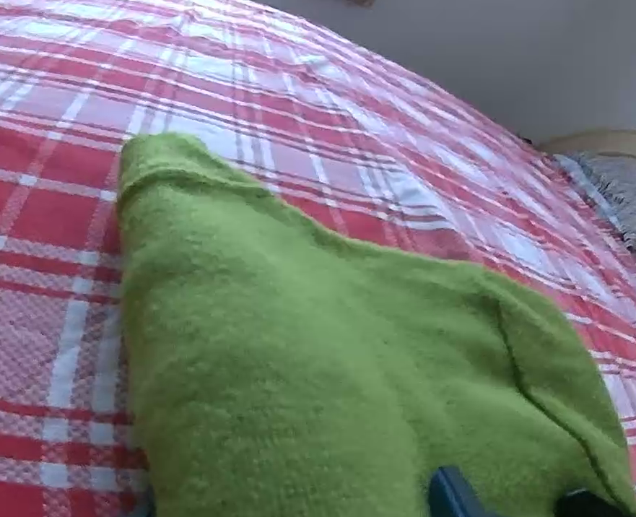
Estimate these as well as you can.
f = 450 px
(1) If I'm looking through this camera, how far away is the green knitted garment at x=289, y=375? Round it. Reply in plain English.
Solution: Estimated at 9 centimetres.
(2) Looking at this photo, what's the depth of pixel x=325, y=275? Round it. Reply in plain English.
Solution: The depth is 17 centimetres.
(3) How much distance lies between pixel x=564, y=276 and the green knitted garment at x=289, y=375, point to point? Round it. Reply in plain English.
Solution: I get 44 centimetres.
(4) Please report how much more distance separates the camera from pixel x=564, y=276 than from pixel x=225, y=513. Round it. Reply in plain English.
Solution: Something like 37 centimetres.
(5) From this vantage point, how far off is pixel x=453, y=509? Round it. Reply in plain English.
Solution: About 8 centimetres.
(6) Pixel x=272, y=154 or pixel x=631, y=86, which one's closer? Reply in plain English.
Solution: The closer one is pixel x=272, y=154.
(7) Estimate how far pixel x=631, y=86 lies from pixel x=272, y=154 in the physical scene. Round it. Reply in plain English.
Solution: It comes to 203 centimetres.
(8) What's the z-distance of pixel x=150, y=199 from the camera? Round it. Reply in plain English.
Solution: Looks like 15 centimetres.
